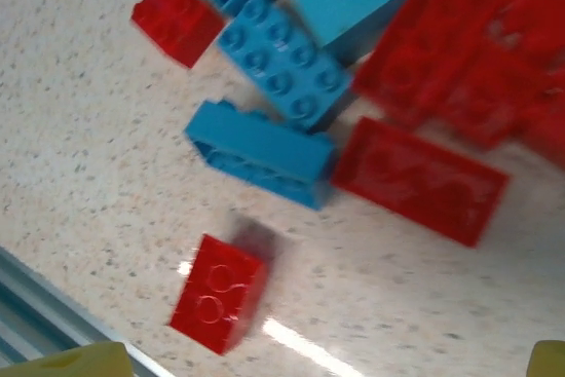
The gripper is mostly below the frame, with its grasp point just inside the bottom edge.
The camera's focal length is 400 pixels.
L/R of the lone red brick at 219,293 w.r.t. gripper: left
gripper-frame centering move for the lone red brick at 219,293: 48 millimetres left / 41 millimetres down
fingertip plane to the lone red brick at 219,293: 78 millimetres
